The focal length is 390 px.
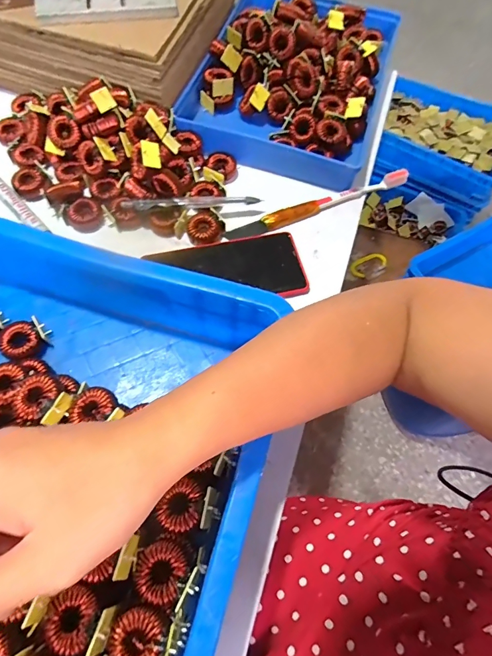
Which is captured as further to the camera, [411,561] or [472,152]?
[472,152]

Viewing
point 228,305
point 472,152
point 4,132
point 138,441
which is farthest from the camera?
point 472,152

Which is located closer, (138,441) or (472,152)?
(138,441)

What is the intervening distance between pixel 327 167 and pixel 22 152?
348 millimetres

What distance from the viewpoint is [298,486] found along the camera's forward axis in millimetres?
981

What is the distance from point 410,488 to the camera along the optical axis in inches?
38.47

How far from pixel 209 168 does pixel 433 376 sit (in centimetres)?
33.8

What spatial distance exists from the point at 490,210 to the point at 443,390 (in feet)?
4.39

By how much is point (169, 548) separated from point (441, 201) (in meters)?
1.18

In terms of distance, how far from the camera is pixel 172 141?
0.43 m

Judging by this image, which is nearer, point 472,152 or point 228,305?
point 228,305

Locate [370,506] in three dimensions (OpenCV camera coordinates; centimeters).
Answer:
(14.5, 20.8, 45.7)

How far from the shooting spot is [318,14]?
56.5 cm

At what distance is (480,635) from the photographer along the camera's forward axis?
0.21m

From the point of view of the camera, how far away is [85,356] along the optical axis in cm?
36.6

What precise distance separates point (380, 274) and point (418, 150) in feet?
1.53

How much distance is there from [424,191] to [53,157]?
101.3cm

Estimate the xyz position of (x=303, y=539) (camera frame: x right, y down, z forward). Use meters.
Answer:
(0.063, 0.232, 0.431)

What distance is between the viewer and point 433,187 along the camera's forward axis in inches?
44.48

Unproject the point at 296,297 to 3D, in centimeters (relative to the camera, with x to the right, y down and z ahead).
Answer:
(5.3, -3.3, 41.4)

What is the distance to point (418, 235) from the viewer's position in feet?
3.75

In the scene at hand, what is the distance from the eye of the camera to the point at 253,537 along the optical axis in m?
0.32

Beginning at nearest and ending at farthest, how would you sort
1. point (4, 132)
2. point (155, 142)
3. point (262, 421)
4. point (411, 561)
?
point (262, 421)
point (411, 561)
point (155, 142)
point (4, 132)
